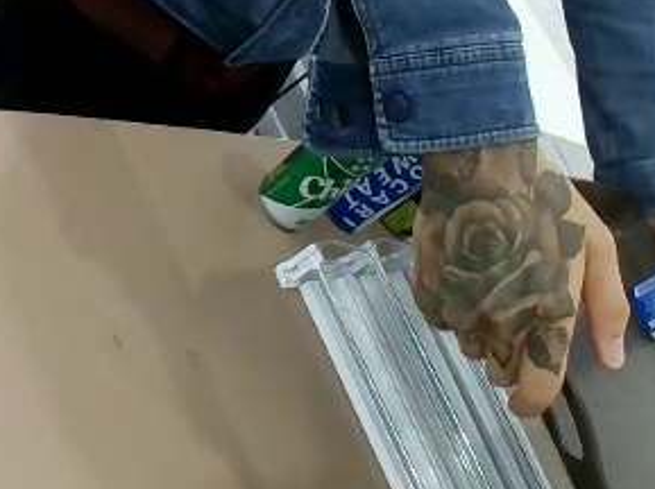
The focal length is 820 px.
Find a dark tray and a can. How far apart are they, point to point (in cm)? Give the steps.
Dark tray: at (653, 438), depth ≈ 57.8 cm
Can: at (307, 184), depth ≈ 60.6 cm
Gap across the image ≈ 31.9 cm
Depth gap = 60.6 - 57.8 = 2.8 cm
Distance = sqrt(gap across the image^2 + depth gap^2) = sqrt(31.9^2 + 2.8^2) = 32.0 cm
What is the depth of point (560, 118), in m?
1.483
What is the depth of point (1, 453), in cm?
39.1
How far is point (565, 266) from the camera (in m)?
0.392
